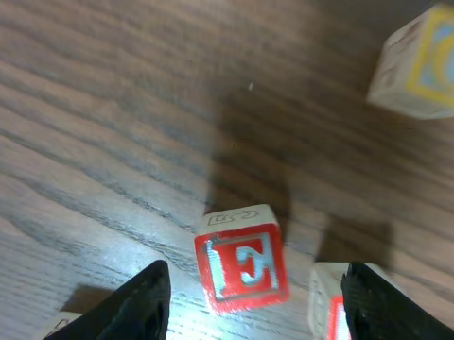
1. How far ahead of the fingertips, along the approach axis, is the block at pixel (238, 240) in m? Return JSON.
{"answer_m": 0.014}
2. Operator question: how far should I jog the arm left/right and up/down to center on the block at pixel (238, 240) in m? Return JSON. Count right and down as positive.
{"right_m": -0.005, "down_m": -0.004}
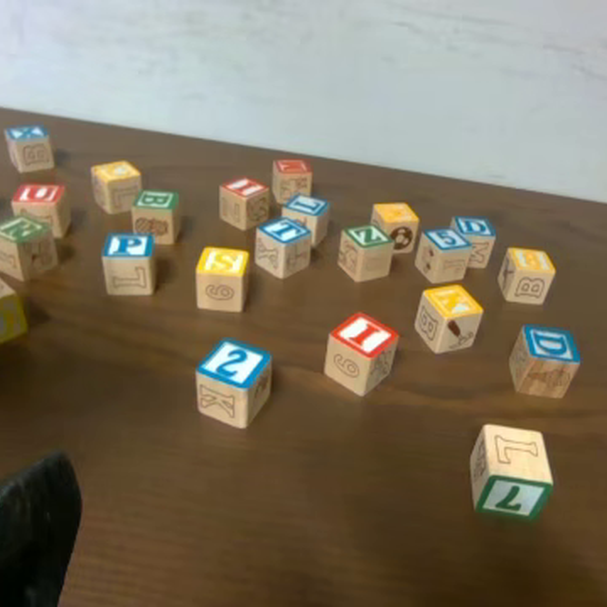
3. How far ahead of the fingertips, along the approach axis, is the block at pixel (363, 343) in m? Return JSON.
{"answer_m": 0.200}
